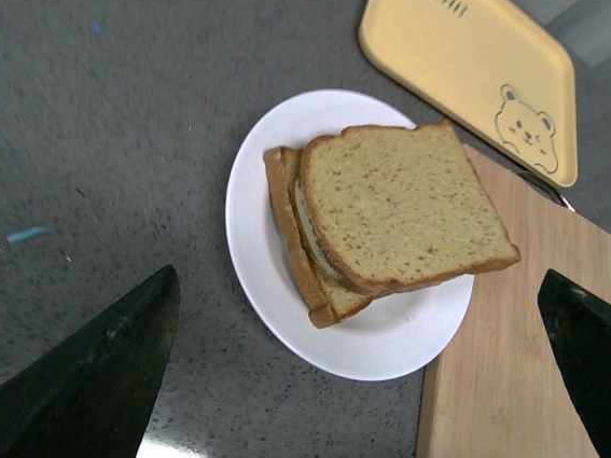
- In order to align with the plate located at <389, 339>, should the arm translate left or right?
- Right.
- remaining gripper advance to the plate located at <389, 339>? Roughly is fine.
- Approximately 12 cm.
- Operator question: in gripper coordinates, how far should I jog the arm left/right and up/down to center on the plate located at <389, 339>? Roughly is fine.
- Right 4 cm; down 15 cm.
